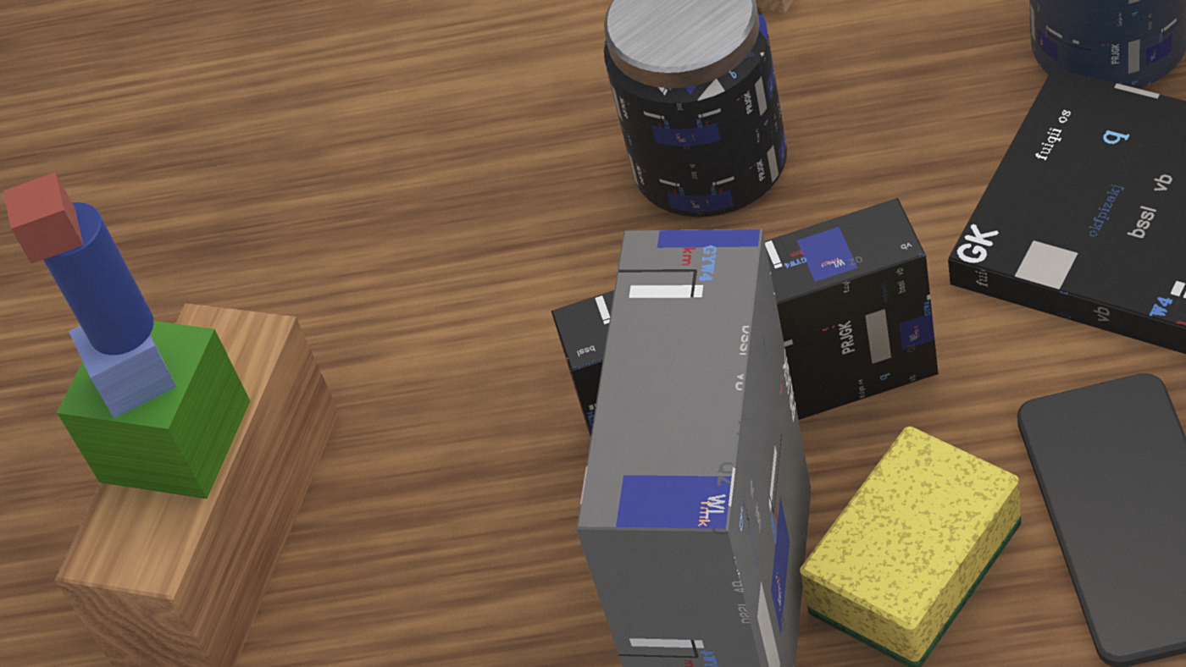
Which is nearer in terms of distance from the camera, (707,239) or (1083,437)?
(707,239)

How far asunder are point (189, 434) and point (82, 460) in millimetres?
178

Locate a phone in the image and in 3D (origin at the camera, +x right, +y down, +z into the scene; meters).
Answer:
[1117,509], at (0.237, 0.080, 1.057)

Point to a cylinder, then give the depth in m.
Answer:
[102,288], 0.974 m

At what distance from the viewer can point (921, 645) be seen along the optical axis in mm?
1023

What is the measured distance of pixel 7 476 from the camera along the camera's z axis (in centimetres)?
119.5

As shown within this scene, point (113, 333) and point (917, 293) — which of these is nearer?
point (113, 333)

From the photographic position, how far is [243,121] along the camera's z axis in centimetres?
132.2

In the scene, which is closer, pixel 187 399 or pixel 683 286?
pixel 683 286

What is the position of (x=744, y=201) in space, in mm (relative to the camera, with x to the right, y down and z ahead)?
(78, -68, 1207)

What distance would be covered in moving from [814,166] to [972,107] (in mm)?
90

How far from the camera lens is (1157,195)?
1.15 m

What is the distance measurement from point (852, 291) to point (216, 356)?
28.9 centimetres

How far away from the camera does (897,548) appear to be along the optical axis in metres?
1.03

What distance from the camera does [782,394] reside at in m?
1.01

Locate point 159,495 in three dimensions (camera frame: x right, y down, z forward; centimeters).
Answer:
(-19.8, 7.4, 106.6)

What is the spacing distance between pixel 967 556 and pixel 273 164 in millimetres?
476

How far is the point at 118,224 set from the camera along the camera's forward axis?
1290 mm

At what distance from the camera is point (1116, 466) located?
1071mm
